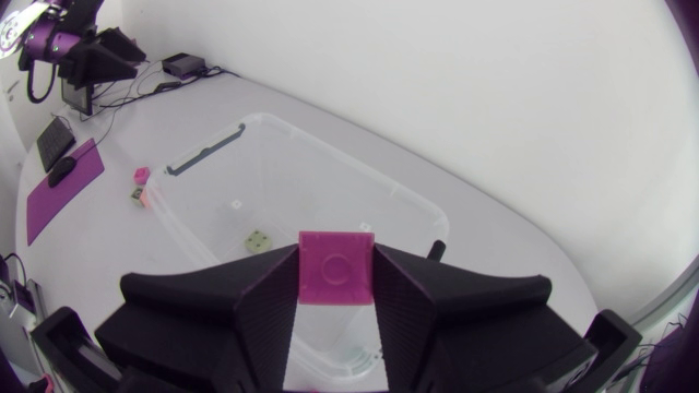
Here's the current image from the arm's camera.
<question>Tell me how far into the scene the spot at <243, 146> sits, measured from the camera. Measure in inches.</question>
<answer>~12.5 in</answer>
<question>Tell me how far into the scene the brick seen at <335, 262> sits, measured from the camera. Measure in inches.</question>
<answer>~3.8 in</answer>
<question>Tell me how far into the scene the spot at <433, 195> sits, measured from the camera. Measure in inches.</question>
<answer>~19.9 in</answer>
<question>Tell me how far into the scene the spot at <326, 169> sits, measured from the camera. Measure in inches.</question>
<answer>~11.6 in</answer>
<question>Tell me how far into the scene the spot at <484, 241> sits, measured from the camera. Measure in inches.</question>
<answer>~17.0 in</answer>
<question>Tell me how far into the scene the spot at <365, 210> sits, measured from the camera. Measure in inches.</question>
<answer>~11.4 in</answer>
